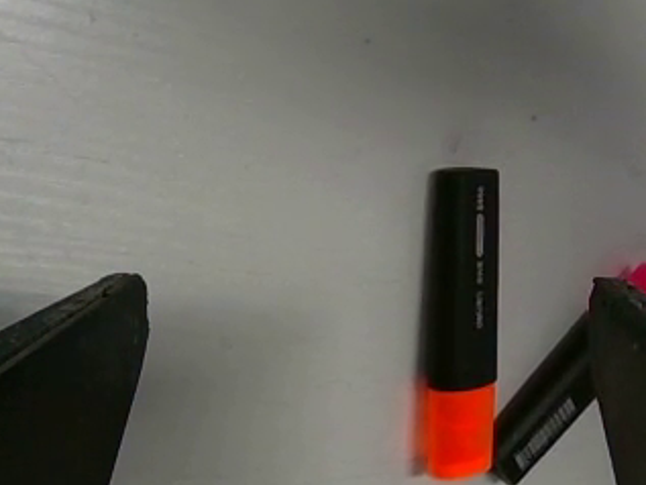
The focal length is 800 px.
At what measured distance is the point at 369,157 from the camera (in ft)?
0.806

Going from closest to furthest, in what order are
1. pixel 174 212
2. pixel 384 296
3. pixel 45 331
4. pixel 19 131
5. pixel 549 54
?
pixel 45 331
pixel 19 131
pixel 174 212
pixel 384 296
pixel 549 54

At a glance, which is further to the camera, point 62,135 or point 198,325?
point 198,325

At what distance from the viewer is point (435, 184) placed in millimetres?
262

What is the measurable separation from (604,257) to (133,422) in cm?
19.7

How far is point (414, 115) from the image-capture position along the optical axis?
0.252 m

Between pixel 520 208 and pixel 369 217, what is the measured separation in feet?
0.224

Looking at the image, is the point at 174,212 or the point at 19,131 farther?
the point at 174,212

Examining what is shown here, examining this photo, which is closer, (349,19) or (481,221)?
(349,19)

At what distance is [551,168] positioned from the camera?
292 millimetres

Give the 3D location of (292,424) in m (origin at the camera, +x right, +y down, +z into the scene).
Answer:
(-0.009, 0.055, 0.248)

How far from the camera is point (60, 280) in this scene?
0.202m

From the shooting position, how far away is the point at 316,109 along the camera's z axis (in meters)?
0.232

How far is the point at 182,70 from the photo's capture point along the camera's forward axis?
208mm

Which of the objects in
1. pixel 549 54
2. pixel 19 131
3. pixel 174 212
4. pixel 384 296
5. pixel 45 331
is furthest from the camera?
pixel 549 54

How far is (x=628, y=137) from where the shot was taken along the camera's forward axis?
0.315m

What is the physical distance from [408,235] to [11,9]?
134mm

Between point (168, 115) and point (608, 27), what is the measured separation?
0.590 ft

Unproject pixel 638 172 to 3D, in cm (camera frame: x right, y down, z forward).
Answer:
(13.2, -2.9, 32.2)

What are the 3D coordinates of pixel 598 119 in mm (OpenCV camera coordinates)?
(107, -48, 302)

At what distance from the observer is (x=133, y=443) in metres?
0.221

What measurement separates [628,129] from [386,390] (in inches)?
5.81

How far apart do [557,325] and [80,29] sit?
207 millimetres
